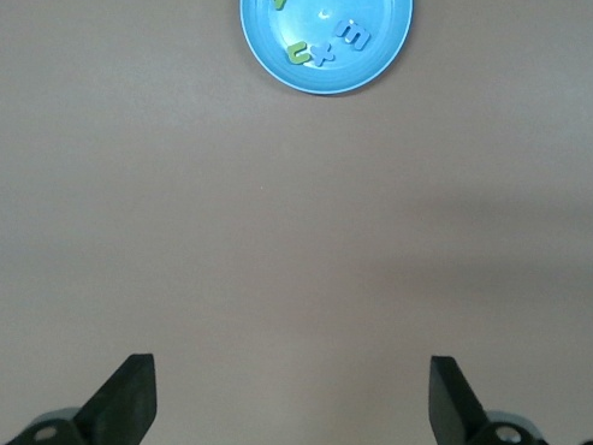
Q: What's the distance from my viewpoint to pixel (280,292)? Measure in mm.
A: 623 millimetres
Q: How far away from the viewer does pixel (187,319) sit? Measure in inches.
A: 25.3 inches
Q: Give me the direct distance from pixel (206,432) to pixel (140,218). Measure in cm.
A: 31.5 centimetres
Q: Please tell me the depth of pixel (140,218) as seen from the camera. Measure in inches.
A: 24.5 inches
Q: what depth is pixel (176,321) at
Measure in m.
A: 0.645 metres
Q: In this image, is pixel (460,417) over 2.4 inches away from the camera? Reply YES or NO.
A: YES
